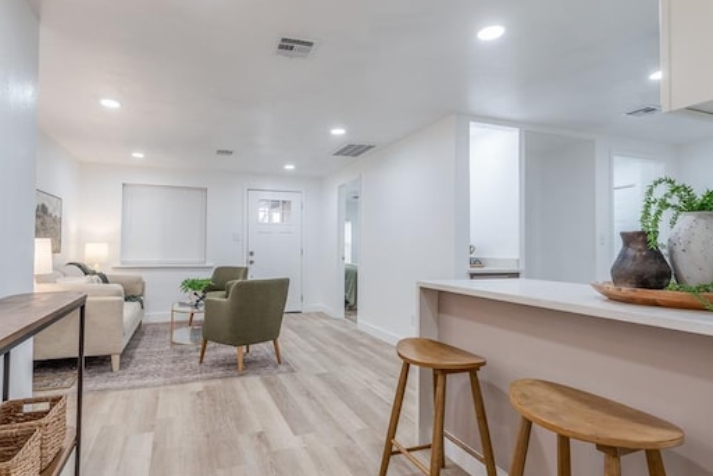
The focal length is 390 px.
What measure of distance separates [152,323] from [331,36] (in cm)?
478

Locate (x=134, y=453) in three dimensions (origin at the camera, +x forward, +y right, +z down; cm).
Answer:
(198, -120, 115)

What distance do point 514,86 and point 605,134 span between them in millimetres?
2088

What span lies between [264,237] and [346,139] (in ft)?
8.53

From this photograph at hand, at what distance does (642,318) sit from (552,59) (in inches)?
83.4

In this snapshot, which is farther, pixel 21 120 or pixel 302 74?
pixel 302 74

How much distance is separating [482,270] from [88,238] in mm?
5248

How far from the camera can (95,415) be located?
2376 millimetres

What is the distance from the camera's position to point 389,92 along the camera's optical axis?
3.08 metres

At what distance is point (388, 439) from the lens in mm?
1819

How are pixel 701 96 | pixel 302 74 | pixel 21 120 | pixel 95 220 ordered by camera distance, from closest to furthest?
pixel 701 96
pixel 21 120
pixel 302 74
pixel 95 220

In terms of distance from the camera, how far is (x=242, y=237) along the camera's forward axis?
20.1 feet

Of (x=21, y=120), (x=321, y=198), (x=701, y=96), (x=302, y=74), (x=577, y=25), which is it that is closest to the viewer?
(x=701, y=96)

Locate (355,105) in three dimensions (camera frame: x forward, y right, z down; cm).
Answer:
(333, -2, -114)

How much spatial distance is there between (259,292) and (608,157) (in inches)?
161

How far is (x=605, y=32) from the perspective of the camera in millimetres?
2330

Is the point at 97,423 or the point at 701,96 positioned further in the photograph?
the point at 97,423

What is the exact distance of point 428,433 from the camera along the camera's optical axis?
2.12 metres

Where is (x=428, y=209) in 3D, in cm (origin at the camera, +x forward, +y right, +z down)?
(395, 72, -29)

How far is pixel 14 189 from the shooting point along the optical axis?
168 centimetres

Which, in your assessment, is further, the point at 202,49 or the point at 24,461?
the point at 202,49

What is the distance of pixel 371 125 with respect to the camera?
3933 mm

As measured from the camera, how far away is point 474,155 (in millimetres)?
4561
